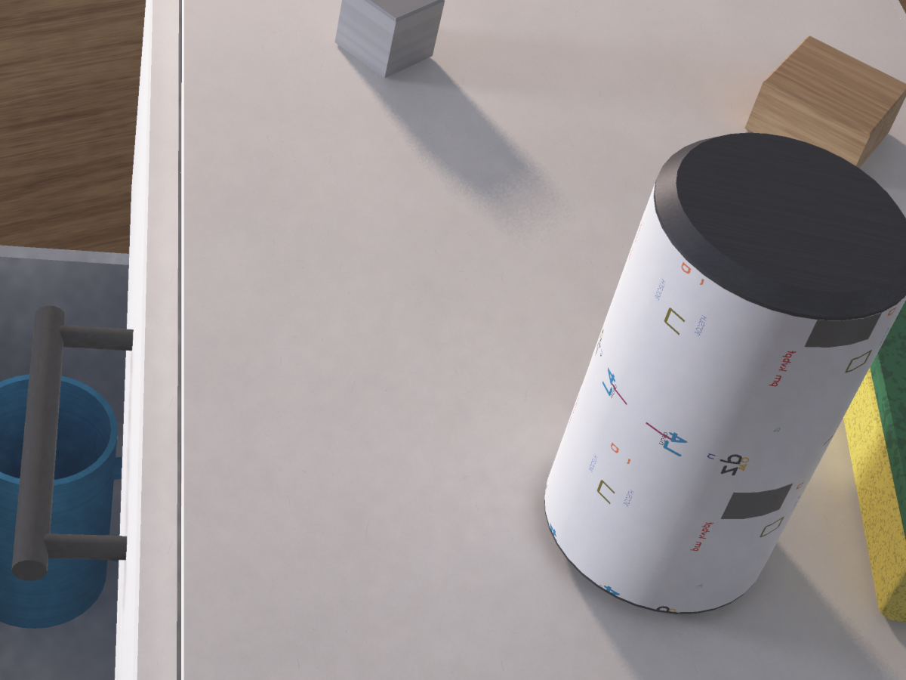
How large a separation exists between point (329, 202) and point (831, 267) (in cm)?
21.7

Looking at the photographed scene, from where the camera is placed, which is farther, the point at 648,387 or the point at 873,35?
the point at 873,35

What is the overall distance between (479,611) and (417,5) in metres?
0.251

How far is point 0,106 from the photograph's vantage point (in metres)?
1.154

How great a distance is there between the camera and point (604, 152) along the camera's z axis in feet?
1.967

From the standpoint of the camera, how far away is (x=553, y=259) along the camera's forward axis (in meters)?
0.550

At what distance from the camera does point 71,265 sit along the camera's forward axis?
0.782 m

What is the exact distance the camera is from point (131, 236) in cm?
70.9

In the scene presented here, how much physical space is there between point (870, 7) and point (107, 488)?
1.305 feet

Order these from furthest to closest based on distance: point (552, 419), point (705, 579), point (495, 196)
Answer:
point (495, 196), point (552, 419), point (705, 579)

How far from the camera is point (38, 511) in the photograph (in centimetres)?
52.9

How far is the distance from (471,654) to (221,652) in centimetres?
6.5

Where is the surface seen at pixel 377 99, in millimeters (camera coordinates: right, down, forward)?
(-27, -88, 595)

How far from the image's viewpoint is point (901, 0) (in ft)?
10.734

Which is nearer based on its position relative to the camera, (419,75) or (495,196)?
(495,196)

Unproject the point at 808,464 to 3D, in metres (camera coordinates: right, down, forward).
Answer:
(0.091, 0.032, 0.416)

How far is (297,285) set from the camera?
51.6 cm
